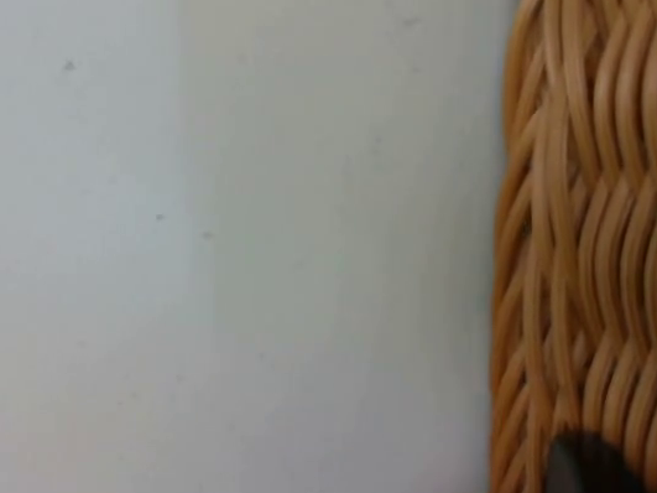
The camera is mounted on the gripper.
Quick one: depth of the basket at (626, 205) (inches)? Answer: Roughly 4.3 in.
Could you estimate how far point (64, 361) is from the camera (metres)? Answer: Maybe 0.118 m.
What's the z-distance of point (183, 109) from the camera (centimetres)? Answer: Looks like 12.4 cm.
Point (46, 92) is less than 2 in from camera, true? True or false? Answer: false
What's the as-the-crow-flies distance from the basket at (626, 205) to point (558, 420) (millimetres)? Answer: It comes to 36 mm.
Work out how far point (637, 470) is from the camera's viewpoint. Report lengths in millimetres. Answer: 105 mm, roughly.
